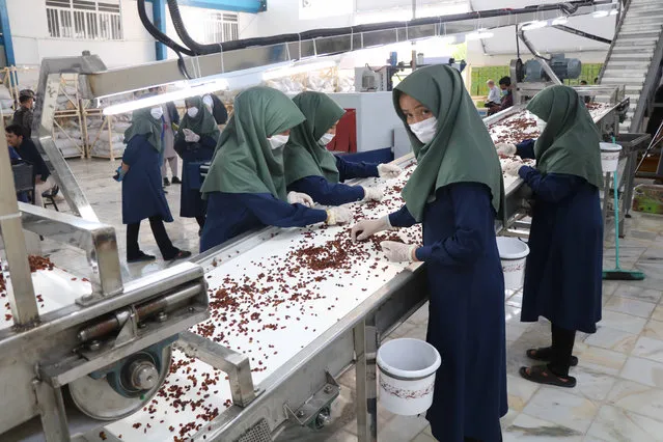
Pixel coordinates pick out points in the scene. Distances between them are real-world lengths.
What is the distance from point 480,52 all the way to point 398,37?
14488 mm

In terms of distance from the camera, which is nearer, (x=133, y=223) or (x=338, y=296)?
(x=338, y=296)

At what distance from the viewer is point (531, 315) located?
3248 millimetres

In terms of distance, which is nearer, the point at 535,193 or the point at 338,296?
the point at 338,296

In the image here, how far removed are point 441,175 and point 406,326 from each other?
2361mm

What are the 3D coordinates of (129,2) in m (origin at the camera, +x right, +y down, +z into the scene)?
(-6.32, -6.82, 16.14)

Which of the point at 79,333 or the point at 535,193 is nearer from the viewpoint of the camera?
the point at 79,333

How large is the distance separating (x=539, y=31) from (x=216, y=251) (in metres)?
15.2

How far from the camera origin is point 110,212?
7664mm

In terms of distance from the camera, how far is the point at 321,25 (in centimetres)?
1947

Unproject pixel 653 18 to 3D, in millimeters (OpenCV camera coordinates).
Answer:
(5486, -3460, 8812)

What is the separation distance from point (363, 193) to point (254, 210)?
0.85 meters

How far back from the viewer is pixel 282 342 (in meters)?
1.64

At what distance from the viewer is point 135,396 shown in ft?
3.28

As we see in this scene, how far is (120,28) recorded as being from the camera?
15.9 meters

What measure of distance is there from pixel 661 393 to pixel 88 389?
334 centimetres

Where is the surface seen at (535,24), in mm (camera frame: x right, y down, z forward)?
(1936, -1863, 4895)

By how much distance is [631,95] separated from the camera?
25.3 feet

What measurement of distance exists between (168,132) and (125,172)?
385cm

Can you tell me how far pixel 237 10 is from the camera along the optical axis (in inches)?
776

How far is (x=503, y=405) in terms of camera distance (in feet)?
7.47

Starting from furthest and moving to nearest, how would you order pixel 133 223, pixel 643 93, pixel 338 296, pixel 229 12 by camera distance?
1. pixel 229 12
2. pixel 643 93
3. pixel 133 223
4. pixel 338 296

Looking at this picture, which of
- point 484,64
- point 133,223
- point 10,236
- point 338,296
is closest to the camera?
point 10,236
